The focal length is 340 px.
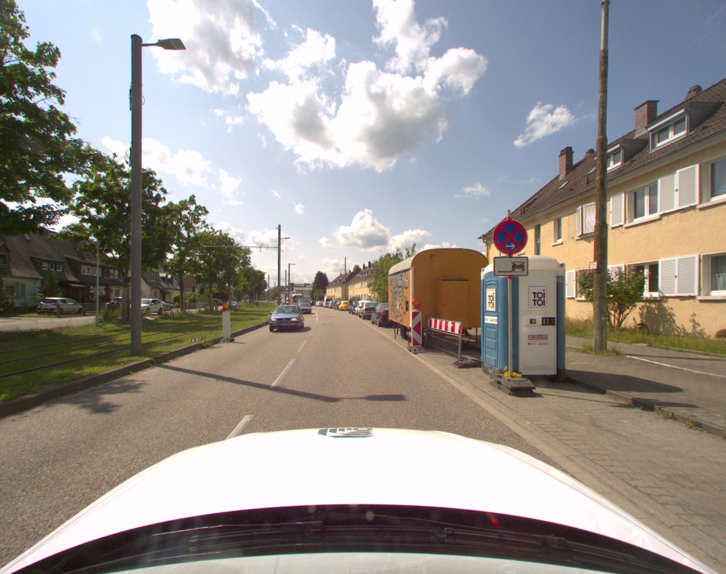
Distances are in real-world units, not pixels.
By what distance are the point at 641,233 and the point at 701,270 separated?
2609mm

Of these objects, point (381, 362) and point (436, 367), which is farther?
point (381, 362)

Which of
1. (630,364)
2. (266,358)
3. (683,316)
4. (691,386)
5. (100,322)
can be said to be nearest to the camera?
(691,386)

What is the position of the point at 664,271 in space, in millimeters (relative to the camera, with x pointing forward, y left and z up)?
(12684, -10584, 515)

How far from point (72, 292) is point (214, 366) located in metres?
39.9

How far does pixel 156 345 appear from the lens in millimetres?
11120

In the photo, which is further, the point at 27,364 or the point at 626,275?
the point at 626,275

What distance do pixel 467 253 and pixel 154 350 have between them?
32.8 feet

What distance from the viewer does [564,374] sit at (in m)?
6.26

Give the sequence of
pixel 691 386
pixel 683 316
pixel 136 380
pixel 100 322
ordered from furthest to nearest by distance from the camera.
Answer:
pixel 100 322 → pixel 683 316 → pixel 136 380 → pixel 691 386

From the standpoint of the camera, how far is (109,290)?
42.0 metres

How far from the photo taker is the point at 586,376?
633 centimetres

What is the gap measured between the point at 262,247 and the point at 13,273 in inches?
874

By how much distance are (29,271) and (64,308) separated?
888 cm

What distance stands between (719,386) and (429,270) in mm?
6343

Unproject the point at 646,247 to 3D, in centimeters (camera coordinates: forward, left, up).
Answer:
(1349, -1057, 143)

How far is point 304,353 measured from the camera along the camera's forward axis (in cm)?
978

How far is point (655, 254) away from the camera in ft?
43.1

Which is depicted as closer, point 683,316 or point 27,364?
point 27,364

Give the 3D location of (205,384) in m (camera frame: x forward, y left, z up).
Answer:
(6.04, 2.97, -1.81)

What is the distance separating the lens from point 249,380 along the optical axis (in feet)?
20.7

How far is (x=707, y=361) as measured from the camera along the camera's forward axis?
7678 millimetres

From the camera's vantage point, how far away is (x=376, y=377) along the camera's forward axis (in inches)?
260
